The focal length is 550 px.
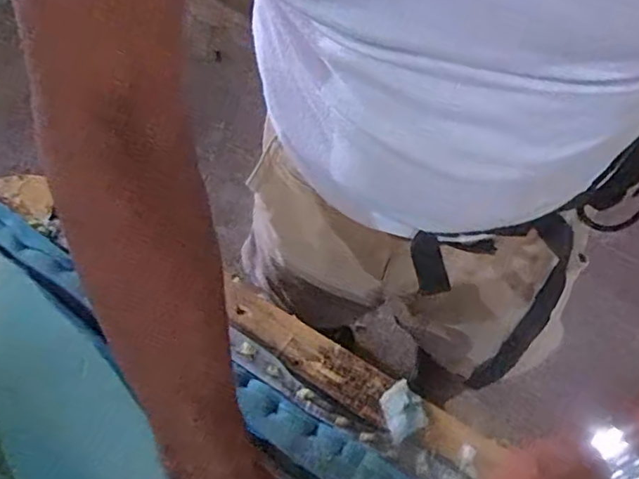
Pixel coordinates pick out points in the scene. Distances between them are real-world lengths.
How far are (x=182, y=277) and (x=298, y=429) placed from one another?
19.8 cm

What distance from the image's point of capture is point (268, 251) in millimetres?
677

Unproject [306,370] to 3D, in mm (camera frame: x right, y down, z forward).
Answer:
(-13, 123, 512)

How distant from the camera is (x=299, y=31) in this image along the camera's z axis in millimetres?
327

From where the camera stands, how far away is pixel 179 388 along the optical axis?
1.090 feet

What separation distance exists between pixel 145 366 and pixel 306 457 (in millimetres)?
186

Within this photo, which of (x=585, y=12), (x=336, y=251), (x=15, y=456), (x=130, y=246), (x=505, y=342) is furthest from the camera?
(x=15, y=456)

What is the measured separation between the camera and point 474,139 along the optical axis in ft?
1.015

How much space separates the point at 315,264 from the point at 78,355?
422 millimetres

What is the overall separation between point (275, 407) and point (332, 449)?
63 millimetres

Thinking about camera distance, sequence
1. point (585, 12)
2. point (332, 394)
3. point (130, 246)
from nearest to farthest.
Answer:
point (585, 12) → point (130, 246) → point (332, 394)

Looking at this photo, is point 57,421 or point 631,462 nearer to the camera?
point 631,462

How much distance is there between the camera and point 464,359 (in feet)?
2.347

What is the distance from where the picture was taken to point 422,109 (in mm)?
305

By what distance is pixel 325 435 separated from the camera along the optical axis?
1.516 ft

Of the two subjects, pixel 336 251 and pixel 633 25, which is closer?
pixel 633 25

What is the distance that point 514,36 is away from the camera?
235 millimetres

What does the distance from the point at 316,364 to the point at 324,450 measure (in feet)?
0.280

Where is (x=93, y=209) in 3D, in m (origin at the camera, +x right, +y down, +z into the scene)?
(-0.128, -0.017, 0.310)

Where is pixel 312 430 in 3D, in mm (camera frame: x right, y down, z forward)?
(-6, 164, 466)

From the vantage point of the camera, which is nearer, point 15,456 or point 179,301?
point 179,301

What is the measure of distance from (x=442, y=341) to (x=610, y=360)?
733 mm

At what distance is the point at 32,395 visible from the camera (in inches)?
29.25
